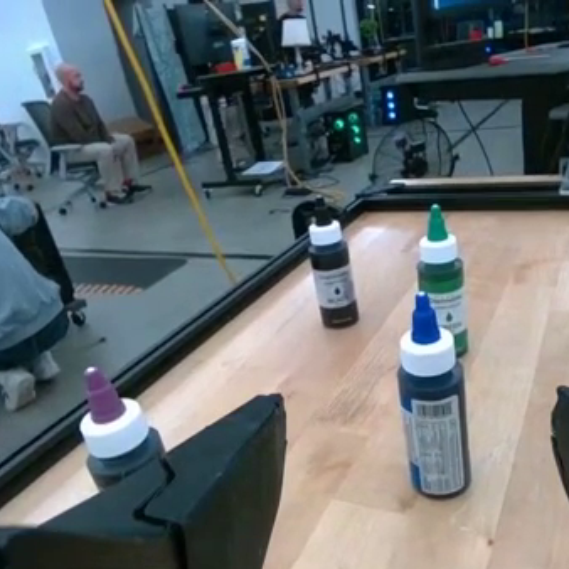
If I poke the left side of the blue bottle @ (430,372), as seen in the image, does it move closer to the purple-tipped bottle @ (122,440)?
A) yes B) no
B
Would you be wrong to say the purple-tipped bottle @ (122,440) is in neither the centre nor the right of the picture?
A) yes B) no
B
